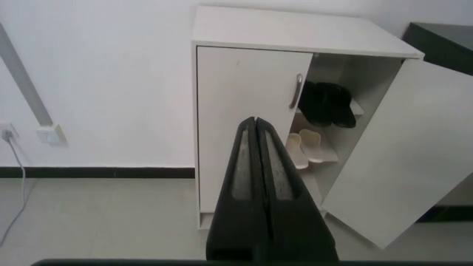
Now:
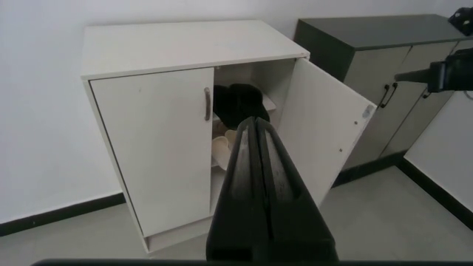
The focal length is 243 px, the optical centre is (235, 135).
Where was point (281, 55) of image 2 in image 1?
[388, 52]
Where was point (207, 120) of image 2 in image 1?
[291, 108]
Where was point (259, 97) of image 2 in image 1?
[348, 99]
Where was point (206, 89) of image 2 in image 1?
[299, 76]
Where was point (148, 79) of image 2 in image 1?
[248, 54]
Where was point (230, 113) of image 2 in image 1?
[313, 110]
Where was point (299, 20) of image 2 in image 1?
[411, 24]
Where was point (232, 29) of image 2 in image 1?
[334, 23]
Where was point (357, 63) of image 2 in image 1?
out of view
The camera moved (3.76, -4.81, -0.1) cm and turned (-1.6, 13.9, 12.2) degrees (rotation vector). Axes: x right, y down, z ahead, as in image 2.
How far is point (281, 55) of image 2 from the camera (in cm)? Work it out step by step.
Match in image 1: (388, 52)
Lens distortion: small
Corrected for the turn = (388, 52) rotated by (1.6, -13.9, -12.2) degrees = (298, 31)
Shift in y = 31 - 55 = -24 px
Pixels from centre = 31 - 135 = -104 px
Depth = (focal length · move down - pixels from centre · move ahead) / shift = (243 · (-4.81) - (-104) · (-0.1)) / (-24) = (-1168.83 - 10.4) / (-24) = -1179.23 / (-24) = 49.1 cm
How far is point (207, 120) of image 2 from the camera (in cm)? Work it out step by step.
Match in image 1: (291, 108)
Lens distortion: small
Corrected for the turn = (291, 108) rotated by (1.6, -13.9, -12.2) degrees = (224, 97)
Shift in y = 97 - 120 = -23 px
Pixels from centre = 97 - 135 = -38 px
Depth = (focal length · move down - pixels from centre · move ahead) / shift = (243 · (-4.81) - (-38) · (-0.1)) / (-23) = (-1168.83 - 3.8) / (-23) = -1172.63 / (-23) = 51.0 cm
